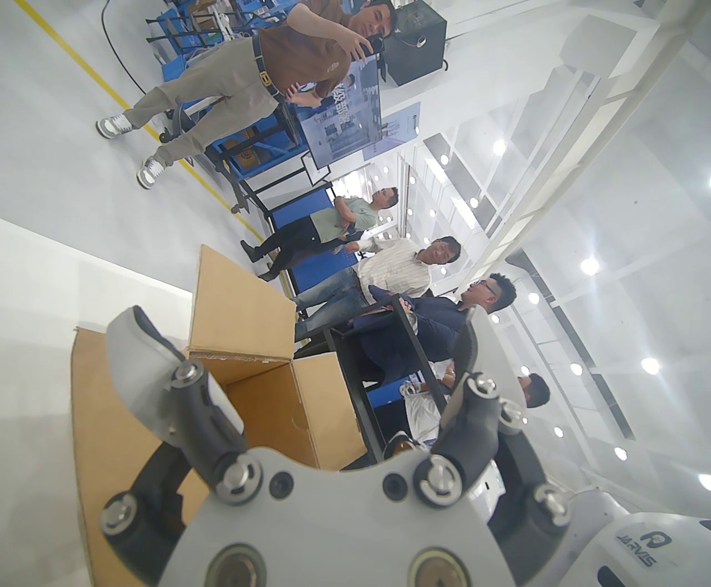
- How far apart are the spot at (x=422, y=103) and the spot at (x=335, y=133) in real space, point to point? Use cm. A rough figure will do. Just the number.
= 156
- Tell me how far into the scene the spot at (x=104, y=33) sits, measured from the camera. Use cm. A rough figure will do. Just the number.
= 160
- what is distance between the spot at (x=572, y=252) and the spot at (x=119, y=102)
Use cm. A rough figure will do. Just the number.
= 633
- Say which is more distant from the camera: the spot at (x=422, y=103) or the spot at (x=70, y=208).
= spot at (x=422, y=103)
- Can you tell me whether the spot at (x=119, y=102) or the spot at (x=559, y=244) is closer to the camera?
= spot at (x=119, y=102)
